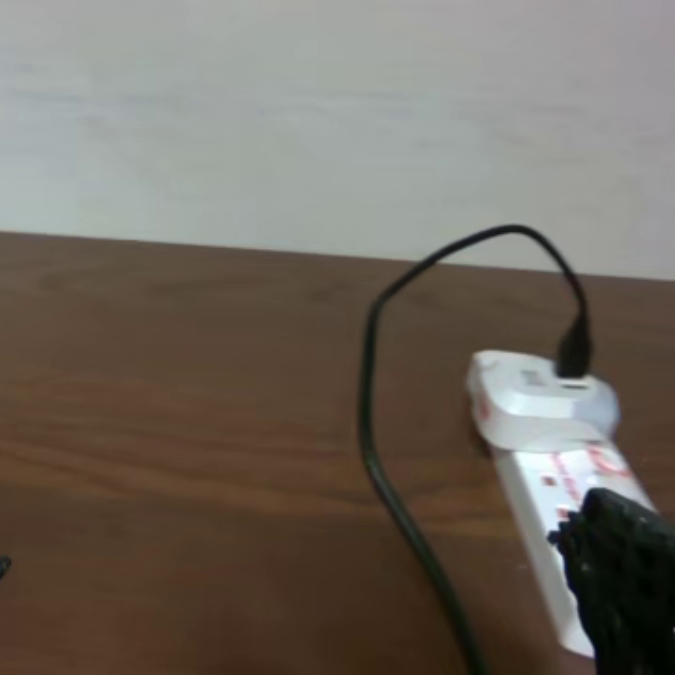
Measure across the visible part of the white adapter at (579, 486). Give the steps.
Physical span ≈ 7.0 cm
Endpoints: (513, 512), (629, 468)
Apparent span = √((629 - 513)² + (512 - 468)²) = 124 px
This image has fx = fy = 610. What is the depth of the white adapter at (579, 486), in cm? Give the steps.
Depth = focal length · physical span / apparent span = 610 · 7.0 / 124 = 34.4 cm
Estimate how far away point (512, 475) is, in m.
0.335
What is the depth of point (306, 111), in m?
0.561
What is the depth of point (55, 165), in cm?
61.1
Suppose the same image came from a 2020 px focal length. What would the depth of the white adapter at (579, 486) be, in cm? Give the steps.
Depth = focal length · physical span / apparent span = 2020 · 7.0 / 124 = 114.0 cm
